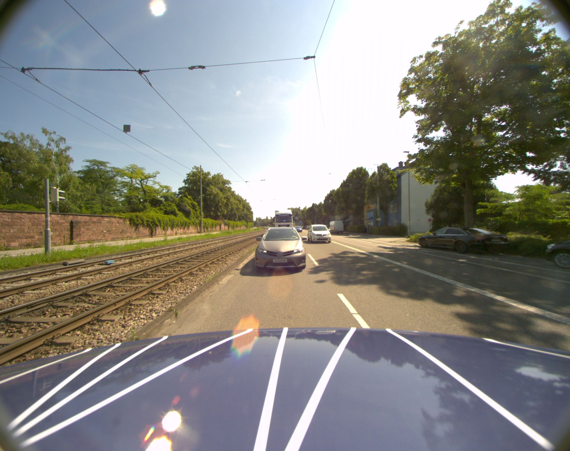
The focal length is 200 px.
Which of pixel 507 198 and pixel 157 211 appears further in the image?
pixel 157 211

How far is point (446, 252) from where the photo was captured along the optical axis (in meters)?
12.4

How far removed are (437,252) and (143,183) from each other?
4914cm

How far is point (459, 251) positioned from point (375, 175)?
2314 cm

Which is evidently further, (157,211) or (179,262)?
(157,211)

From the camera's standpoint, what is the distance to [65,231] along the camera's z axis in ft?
42.9

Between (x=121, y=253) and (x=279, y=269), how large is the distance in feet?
29.5

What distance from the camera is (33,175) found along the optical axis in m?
24.9

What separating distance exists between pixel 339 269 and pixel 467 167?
1182cm

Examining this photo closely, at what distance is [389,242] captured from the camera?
19.2 metres

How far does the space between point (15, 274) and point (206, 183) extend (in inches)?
1877

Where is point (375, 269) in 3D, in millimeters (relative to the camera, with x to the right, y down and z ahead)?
(3226, 1493, 7201)

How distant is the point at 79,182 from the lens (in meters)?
27.3

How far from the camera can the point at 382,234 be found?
100ft

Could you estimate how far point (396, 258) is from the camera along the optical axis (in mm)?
9325

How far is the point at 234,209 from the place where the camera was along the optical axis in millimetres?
63765

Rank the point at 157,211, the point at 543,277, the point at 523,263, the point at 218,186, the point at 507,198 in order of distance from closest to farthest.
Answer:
the point at 543,277 < the point at 523,263 < the point at 507,198 < the point at 157,211 < the point at 218,186

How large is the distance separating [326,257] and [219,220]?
41623 millimetres

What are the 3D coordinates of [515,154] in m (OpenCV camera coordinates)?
(15.41, -4.91, 13.47)

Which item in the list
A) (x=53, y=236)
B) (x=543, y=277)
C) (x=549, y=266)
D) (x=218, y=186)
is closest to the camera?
(x=543, y=277)

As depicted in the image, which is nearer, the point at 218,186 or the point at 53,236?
the point at 53,236

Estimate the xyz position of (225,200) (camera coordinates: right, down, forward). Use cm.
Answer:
(-1519, -679, 5033)

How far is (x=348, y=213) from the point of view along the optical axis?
57685 millimetres
